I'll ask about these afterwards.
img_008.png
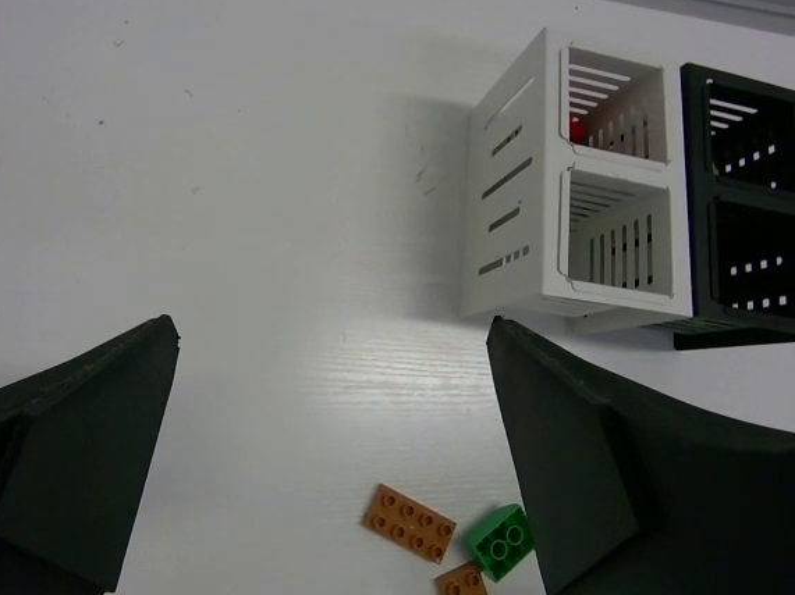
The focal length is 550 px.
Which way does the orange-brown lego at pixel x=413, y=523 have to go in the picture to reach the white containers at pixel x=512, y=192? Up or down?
up
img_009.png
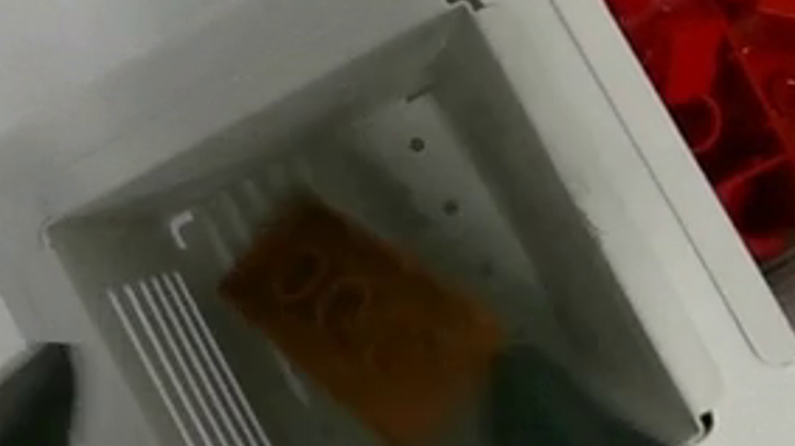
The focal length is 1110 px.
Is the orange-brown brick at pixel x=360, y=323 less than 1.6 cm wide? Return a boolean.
false
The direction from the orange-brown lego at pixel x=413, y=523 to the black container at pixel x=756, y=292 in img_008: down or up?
up
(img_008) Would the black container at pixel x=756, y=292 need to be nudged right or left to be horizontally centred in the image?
left
